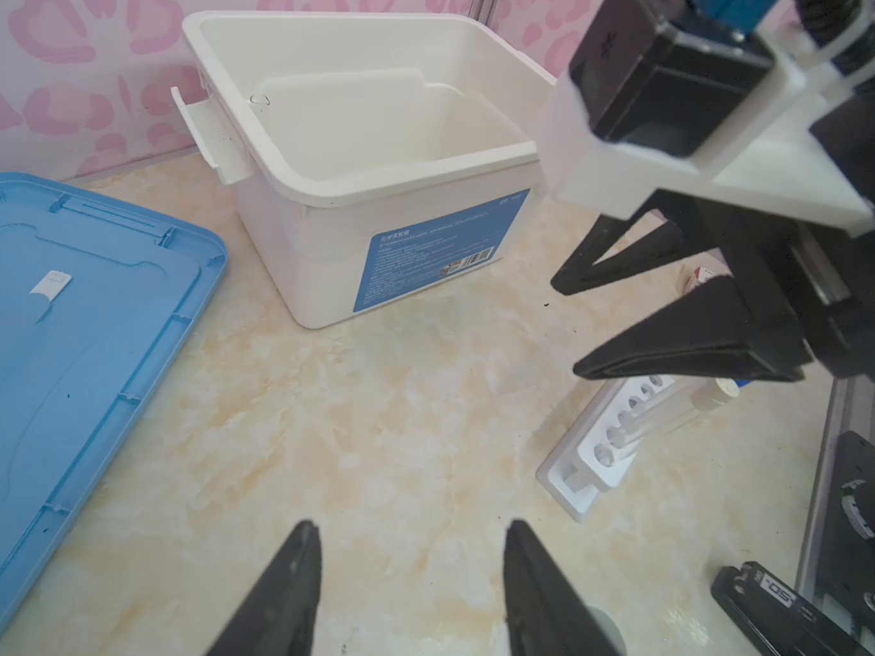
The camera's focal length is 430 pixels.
The straight-line distance between the gripper tips and the blue lid at pixel (14,370) is 36 cm.
